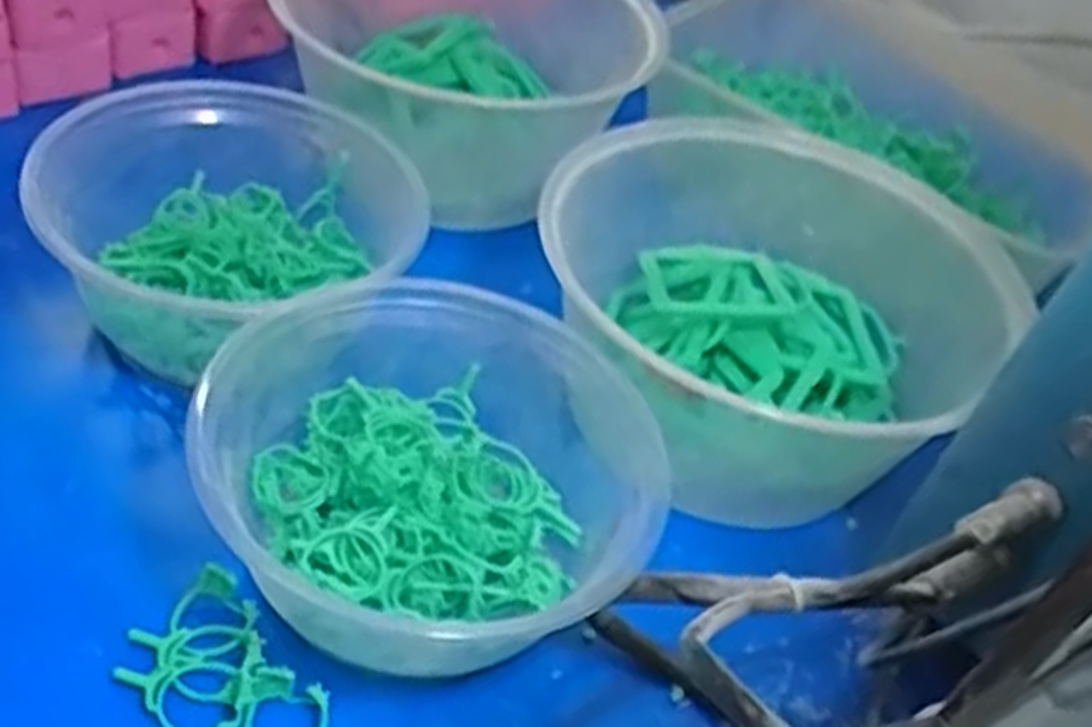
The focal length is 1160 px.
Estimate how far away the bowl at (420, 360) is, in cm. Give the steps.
Edges: (189, 477), (671, 477)
Real size ≈ 14.8 cm
Size in pixels = 671 - 189 = 482 px
Depth = focal length * real size / size in pixels = 1160 * 14.8 / 482 = 35.6 cm
